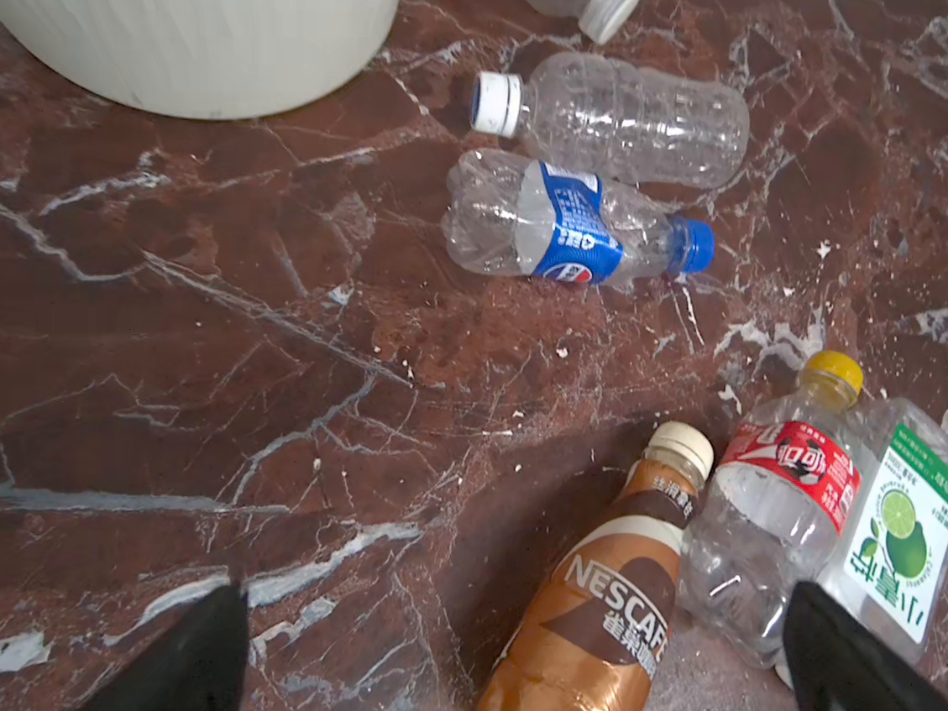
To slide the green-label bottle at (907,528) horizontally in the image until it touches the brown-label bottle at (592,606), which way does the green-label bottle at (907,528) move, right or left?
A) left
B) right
A

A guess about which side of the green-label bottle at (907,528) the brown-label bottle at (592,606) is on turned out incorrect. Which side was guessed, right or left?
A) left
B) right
B

